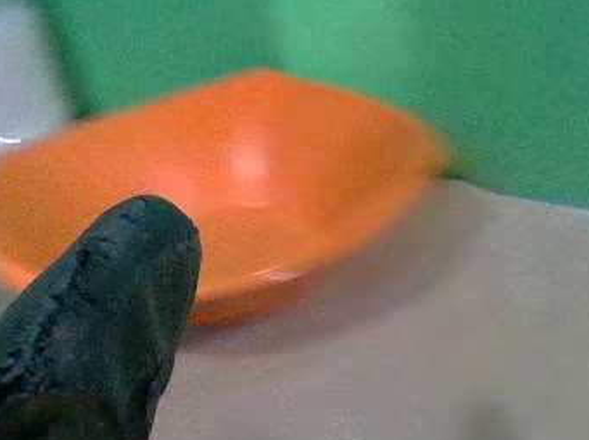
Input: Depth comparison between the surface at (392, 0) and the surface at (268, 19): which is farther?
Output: the surface at (268, 19)
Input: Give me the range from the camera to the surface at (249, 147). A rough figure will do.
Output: about 15 inches
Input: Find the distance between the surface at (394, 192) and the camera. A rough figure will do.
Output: about 11 inches
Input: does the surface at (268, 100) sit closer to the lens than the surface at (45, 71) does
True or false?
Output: true
